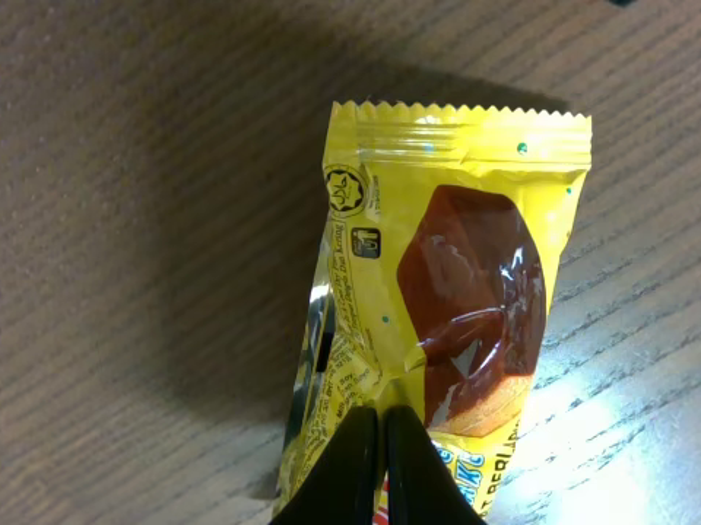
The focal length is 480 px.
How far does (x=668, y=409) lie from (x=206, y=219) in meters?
0.120

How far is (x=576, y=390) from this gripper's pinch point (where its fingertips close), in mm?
52

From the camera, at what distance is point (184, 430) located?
119mm

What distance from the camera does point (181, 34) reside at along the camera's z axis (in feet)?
0.344

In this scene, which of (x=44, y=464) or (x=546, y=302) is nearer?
(x=546, y=302)

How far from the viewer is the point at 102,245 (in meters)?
0.113

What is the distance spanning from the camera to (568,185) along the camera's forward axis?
0.297 feet

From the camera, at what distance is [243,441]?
0.119 meters

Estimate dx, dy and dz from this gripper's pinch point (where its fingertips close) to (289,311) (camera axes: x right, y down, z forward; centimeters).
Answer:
(-1.9, -2.2, 1.8)

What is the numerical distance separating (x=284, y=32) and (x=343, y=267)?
5.4cm

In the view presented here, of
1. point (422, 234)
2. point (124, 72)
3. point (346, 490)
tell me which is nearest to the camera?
point (346, 490)

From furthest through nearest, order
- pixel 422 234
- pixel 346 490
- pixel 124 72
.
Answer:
1. pixel 124 72
2. pixel 422 234
3. pixel 346 490

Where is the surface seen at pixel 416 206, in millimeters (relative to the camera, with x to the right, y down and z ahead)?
(12, -10, 86)

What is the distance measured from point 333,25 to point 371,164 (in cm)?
3.8

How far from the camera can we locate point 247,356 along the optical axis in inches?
4.54

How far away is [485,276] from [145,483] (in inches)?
3.95

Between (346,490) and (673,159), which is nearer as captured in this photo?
(346,490)

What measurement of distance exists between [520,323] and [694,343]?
55mm

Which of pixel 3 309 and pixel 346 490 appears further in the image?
pixel 3 309

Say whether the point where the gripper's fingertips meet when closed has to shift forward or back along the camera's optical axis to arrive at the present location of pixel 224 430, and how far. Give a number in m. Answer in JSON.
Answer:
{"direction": "forward", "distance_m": 0.024}

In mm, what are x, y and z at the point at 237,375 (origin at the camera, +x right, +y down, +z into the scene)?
(-27, 27, 116)

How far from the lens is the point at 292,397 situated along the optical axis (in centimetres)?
11.5

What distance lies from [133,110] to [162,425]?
0.075 m

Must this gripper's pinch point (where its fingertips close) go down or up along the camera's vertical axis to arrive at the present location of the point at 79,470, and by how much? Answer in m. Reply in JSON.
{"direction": "down", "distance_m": 0.019}

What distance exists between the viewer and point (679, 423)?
0.364 ft

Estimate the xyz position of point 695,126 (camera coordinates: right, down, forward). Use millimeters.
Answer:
(77, -30, 100)

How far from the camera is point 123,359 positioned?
4.63 inches
